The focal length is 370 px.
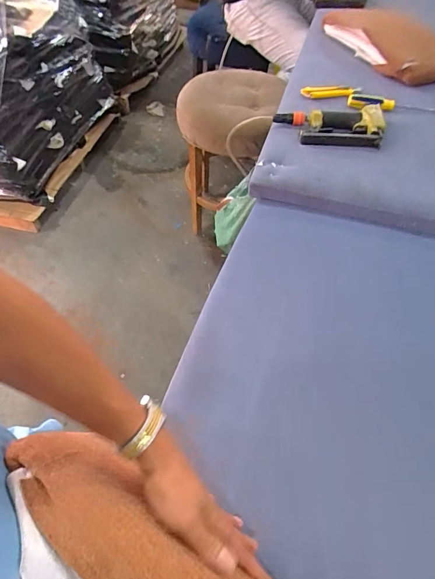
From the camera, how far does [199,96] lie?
4.582 feet

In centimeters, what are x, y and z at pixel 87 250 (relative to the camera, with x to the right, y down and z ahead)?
(-60.7, -18.3, 174.2)

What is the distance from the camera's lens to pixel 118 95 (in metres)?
2.224

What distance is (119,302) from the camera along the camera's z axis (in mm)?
1578

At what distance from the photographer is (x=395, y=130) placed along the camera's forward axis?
84.9cm

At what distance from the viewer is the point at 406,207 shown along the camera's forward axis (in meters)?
0.742

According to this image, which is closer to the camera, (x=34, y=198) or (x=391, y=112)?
(x=391, y=112)

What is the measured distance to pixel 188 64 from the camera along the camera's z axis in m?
2.532

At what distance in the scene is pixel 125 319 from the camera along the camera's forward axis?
1.541 m

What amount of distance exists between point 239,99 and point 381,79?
53.5 centimetres

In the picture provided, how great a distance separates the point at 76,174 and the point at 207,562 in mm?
2050

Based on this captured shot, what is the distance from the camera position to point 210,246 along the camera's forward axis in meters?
1.700

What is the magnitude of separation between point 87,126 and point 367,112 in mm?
1656

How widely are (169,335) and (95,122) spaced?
4.441 ft

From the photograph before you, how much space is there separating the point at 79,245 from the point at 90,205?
26.5 cm

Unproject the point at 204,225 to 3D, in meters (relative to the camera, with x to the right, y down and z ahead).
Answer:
(-0.061, -0.302, 1.752)

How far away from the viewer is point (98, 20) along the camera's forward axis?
2107mm

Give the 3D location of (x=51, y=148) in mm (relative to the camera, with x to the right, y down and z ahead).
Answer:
(-795, -675, 1794)

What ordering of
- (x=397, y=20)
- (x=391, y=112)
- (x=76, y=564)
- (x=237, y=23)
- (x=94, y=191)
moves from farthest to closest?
(x=94, y=191) → (x=237, y=23) → (x=397, y=20) → (x=391, y=112) → (x=76, y=564)

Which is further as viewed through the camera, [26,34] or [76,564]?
[26,34]

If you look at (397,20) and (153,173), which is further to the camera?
(153,173)

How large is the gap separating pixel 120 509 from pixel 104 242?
5.173 feet

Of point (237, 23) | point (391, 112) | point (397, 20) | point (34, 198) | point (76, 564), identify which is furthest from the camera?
point (34, 198)
